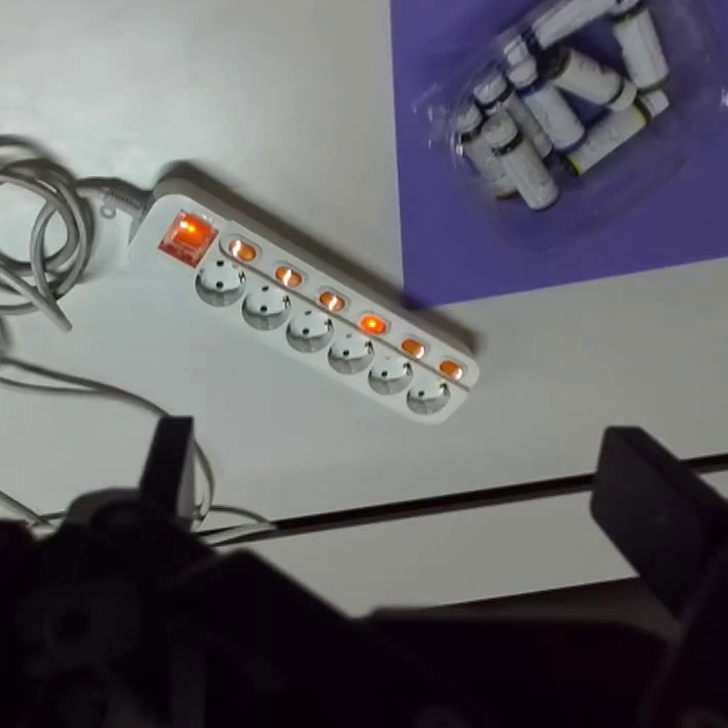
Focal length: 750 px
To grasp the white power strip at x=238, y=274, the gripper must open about 8.2 centimetres.
